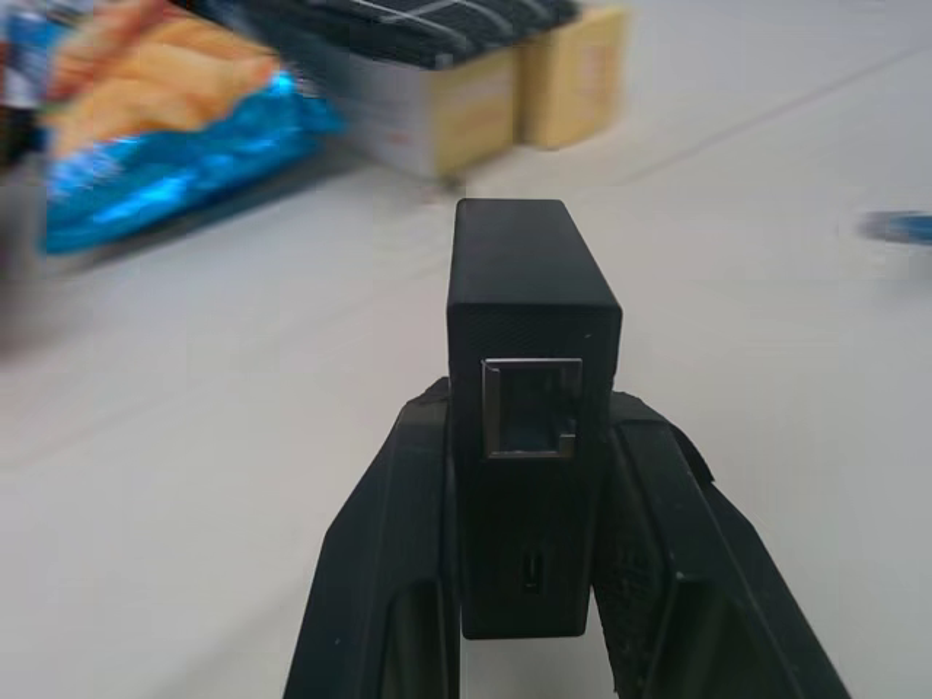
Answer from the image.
the small black box aperture needed: 0.7 inches.
the small black box depth value: 2.6 inches.
true length of the small black box: 2.8 inches.
